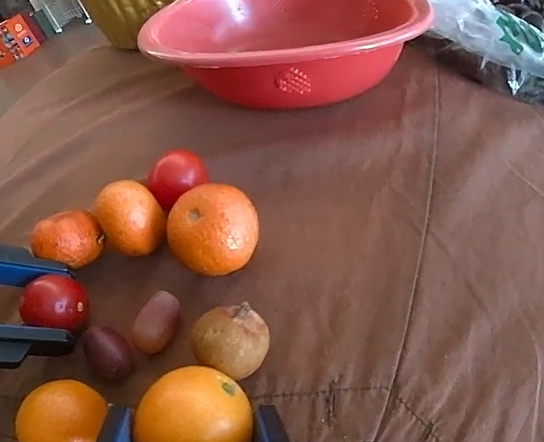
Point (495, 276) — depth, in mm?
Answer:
approx. 151 mm
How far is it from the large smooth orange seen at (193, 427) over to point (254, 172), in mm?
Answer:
approx. 140 mm
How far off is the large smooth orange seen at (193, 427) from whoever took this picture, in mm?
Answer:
approx. 96 mm
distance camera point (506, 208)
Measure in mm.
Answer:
approx. 174 mm
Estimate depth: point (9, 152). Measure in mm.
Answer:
approx. 295 mm
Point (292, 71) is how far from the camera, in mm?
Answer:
approx. 199 mm
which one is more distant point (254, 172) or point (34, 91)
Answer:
point (34, 91)
